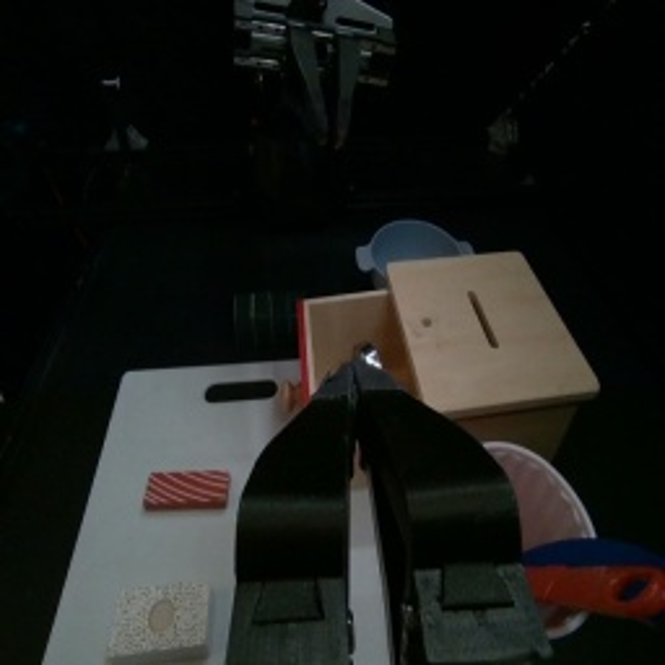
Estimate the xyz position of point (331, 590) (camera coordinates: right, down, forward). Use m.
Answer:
(0.000, 0.034, 0.071)

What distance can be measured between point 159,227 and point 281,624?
2.348 ft

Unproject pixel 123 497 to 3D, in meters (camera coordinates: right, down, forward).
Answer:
(-0.200, 0.118, 0.388)

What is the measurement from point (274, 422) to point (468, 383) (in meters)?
0.209

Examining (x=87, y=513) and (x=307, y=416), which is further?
(x=87, y=513)

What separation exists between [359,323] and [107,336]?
33.8 centimetres

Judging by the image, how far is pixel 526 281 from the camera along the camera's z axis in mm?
415

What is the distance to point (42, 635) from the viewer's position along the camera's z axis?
1.035 feet

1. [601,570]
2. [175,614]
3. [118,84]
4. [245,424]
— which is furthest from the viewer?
[118,84]

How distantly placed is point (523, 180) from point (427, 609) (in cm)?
82.2

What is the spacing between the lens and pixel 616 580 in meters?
0.226

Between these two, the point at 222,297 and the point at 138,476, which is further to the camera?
the point at 222,297

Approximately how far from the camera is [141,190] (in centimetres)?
75.6

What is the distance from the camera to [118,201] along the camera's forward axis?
70.9cm

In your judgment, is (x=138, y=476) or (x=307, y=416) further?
(x=138, y=476)

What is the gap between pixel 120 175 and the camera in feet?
2.447

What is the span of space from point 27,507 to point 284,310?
0.296 metres

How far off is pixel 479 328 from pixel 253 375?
0.842 ft

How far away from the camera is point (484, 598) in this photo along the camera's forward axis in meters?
0.069

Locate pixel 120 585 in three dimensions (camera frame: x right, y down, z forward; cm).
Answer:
(-17.7, 15.8, 33.8)

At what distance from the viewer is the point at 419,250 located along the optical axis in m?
0.533

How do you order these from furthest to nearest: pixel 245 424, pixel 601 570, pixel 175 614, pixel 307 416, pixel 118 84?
1. pixel 118 84
2. pixel 245 424
3. pixel 175 614
4. pixel 601 570
5. pixel 307 416

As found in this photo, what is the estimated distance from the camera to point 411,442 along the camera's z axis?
8.9 cm
